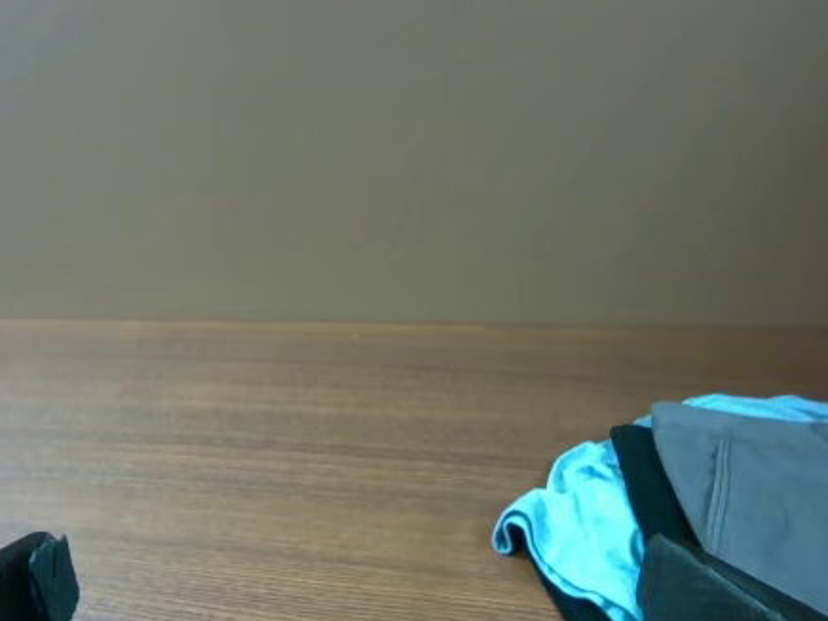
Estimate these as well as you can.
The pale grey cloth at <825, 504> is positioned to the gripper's right.
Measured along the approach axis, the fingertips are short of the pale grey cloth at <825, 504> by 18.8 cm.
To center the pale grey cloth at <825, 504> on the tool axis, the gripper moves 24.6 cm right and 14.2 cm down.
